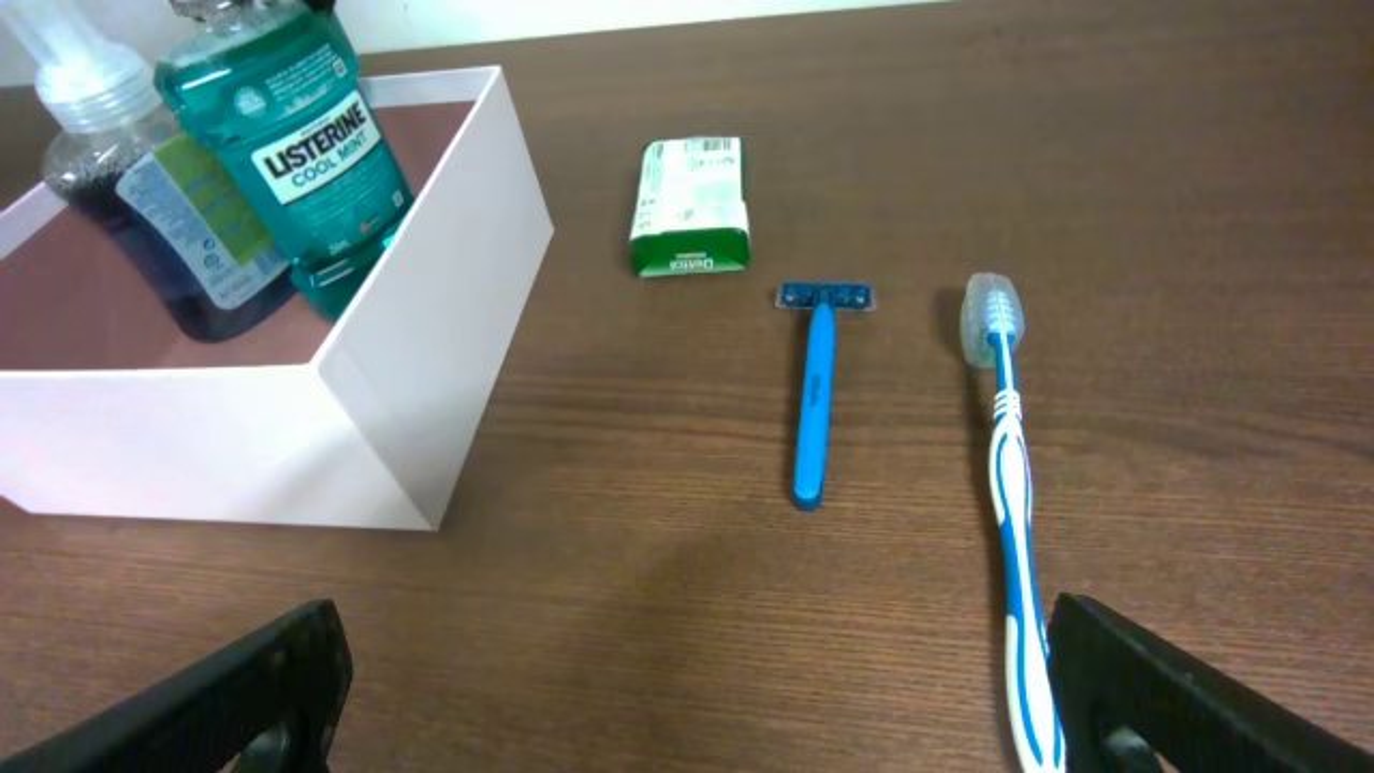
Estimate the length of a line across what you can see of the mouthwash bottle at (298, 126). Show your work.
Real span ≈ 6.4 cm
Edges: (232, 173), (357, 85)
Apparent span = √((357 − 232)² + (173 − 85)²) = 153 px
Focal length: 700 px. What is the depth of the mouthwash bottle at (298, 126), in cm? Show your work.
Distance = focal length × real span / apparent span = 700 × 6.4 / 153 = 29.3 cm
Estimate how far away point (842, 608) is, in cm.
22.4
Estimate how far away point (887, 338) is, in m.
0.301
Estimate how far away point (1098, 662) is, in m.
0.077
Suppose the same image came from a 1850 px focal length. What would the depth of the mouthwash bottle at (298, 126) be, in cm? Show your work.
Distance = focal length × real span / apparent span = 1850 × 6.4 / 153 = 77.4 cm
